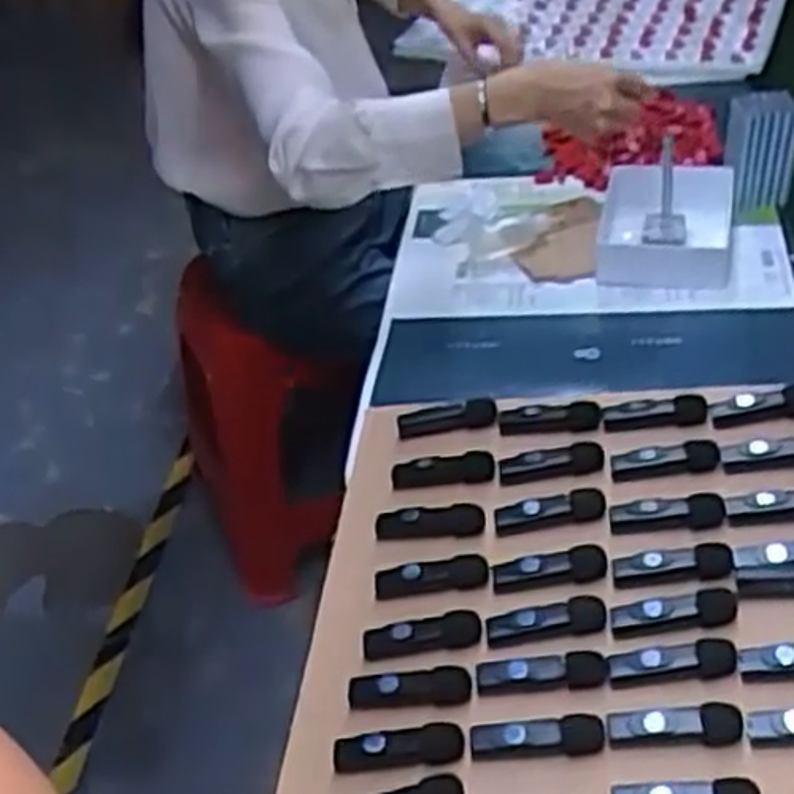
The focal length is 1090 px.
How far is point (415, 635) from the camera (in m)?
0.594
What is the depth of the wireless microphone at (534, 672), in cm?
57.1
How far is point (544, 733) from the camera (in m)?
0.537
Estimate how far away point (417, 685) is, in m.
0.574
